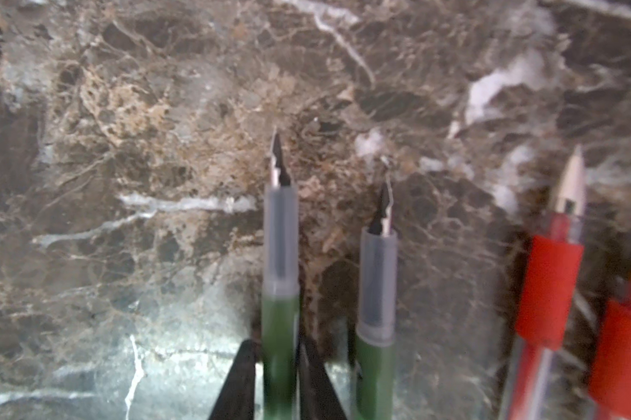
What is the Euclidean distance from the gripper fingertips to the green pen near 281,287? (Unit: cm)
2.2
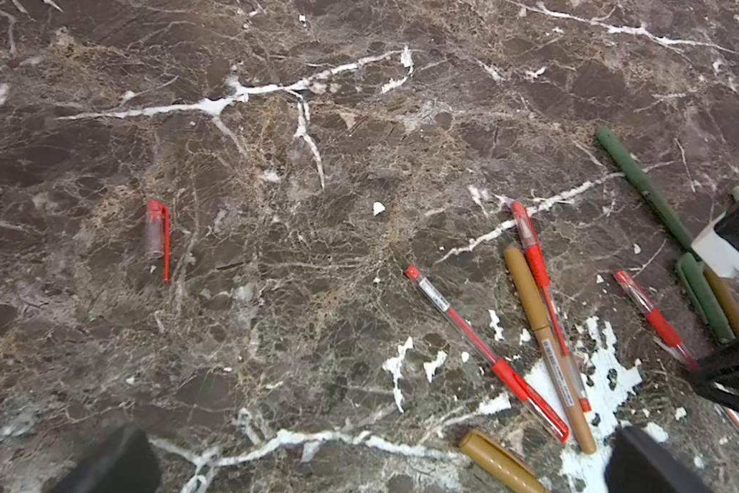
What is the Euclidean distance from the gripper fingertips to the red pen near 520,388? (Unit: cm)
26.7
